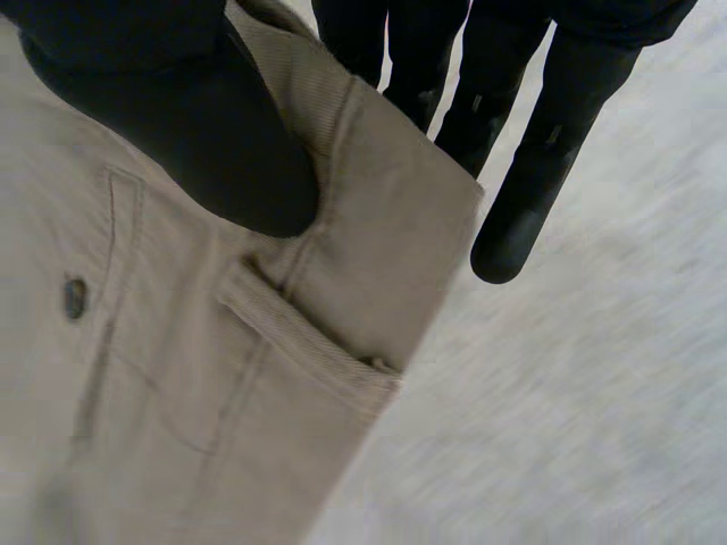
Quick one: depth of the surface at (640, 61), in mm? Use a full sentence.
The range from the camera to the surface at (640, 61) is 577 mm.
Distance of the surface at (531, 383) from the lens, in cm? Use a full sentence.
In camera coordinates, the surface at (531, 383) has a depth of 52 cm.
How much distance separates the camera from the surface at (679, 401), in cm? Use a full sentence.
From where the picture was taken, the surface at (679, 401) is about 49 cm away.
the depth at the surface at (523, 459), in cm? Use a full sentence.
Relative to the camera, the surface at (523, 459) sits at a depth of 50 cm.
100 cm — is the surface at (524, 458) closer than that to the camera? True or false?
True
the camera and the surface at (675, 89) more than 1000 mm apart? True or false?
False
